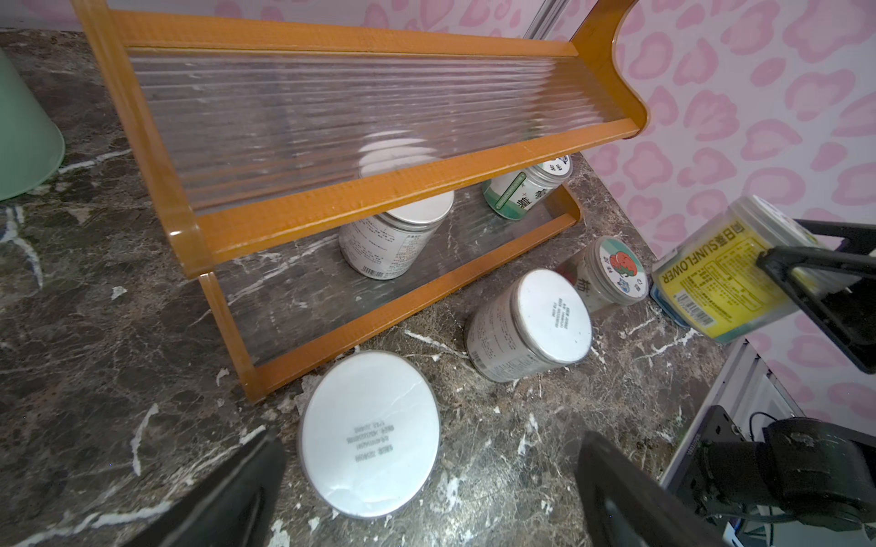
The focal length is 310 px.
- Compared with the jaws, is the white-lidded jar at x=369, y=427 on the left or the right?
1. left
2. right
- 1
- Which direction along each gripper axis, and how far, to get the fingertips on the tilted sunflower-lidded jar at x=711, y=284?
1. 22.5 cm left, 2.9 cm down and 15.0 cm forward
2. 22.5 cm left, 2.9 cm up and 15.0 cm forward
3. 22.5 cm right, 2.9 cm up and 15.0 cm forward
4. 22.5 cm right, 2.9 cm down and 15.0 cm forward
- 4
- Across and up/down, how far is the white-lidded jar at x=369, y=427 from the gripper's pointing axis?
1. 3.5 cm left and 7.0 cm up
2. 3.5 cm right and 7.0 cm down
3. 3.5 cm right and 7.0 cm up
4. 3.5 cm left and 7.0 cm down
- 4
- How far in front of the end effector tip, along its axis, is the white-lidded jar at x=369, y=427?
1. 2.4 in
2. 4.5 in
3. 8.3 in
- 1
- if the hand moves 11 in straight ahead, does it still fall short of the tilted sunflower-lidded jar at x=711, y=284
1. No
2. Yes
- 1
